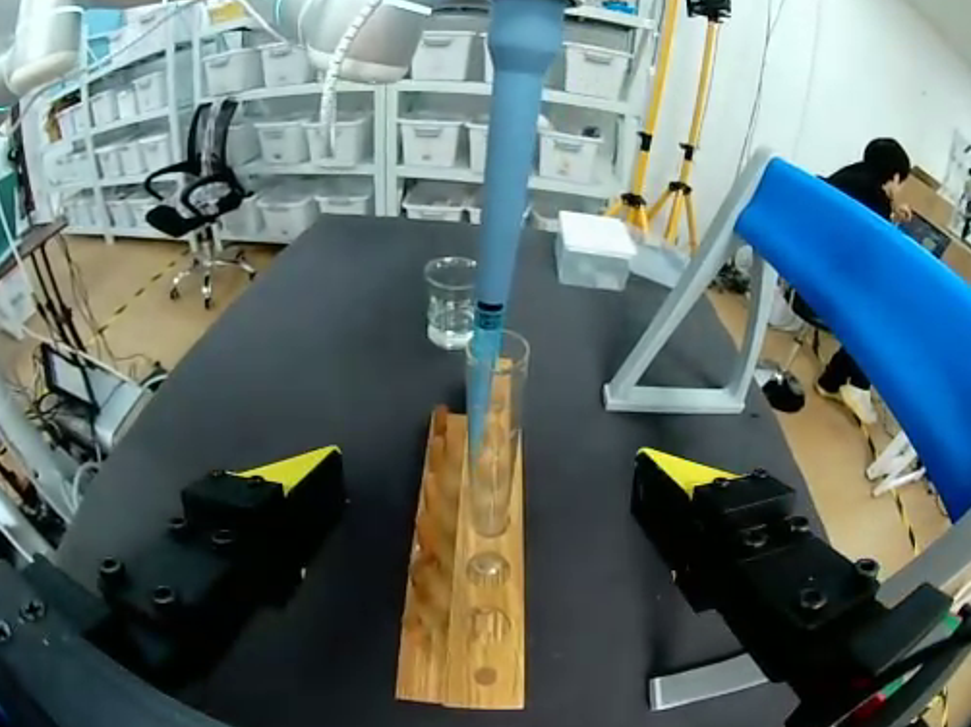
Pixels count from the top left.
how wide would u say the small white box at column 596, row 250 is 4.5 inches.
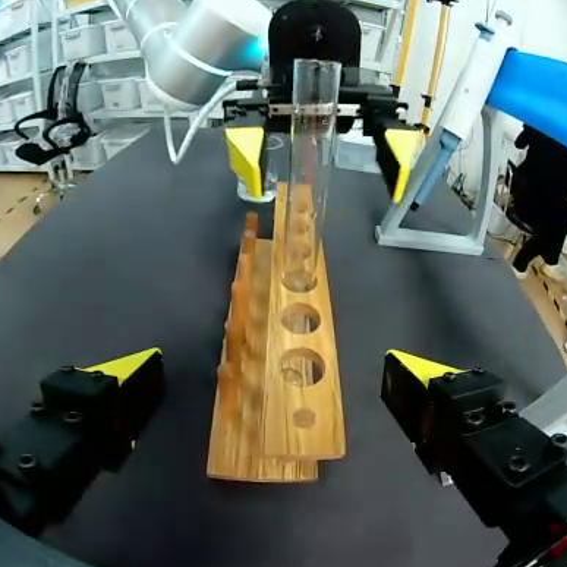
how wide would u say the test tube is 0.7 inches.
